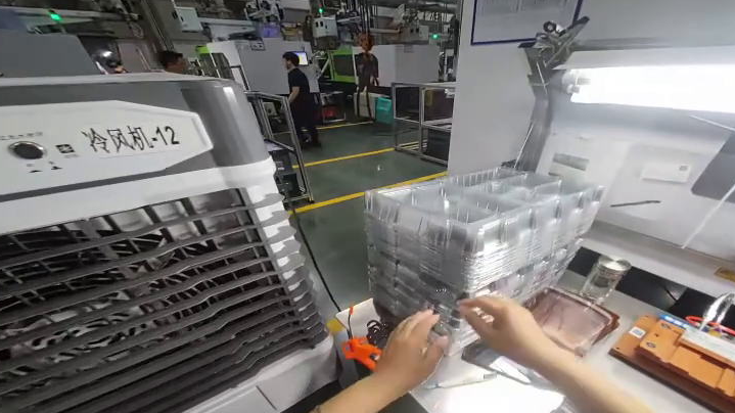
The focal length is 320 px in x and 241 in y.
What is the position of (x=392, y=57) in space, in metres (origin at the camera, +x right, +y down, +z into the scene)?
(0.506, -3.455, 6.175)

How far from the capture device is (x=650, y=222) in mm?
705

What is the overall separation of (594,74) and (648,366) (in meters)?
0.823

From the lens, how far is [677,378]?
552 mm

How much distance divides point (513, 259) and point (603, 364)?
0.467 m

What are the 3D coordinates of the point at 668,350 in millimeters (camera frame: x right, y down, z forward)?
(658, 416, 577)

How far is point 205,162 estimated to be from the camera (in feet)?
1.573

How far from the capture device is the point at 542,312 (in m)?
0.790

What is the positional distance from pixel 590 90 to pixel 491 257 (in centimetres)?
48.6

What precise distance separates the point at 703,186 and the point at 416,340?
748mm

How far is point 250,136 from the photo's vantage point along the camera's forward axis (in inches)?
19.01

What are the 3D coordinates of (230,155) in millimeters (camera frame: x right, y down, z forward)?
(-182, -88, 482)

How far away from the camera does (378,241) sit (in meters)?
0.727

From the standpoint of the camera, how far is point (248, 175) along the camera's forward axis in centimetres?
51.3

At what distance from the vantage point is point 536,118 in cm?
86.6

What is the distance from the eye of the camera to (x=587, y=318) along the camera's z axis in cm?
71.1
